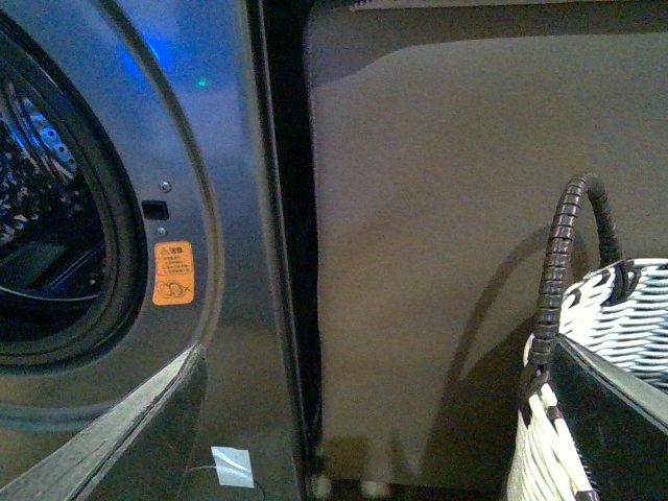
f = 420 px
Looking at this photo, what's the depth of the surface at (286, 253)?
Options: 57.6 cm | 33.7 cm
33.7 cm
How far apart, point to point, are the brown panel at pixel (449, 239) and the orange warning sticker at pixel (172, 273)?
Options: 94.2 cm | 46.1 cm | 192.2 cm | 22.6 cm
22.6 cm
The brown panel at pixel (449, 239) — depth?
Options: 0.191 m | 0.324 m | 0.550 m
0.324 m
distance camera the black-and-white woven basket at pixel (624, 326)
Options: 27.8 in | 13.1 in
13.1 in
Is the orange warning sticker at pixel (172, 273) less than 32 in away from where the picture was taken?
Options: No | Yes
Yes
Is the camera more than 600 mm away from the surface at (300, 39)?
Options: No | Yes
No
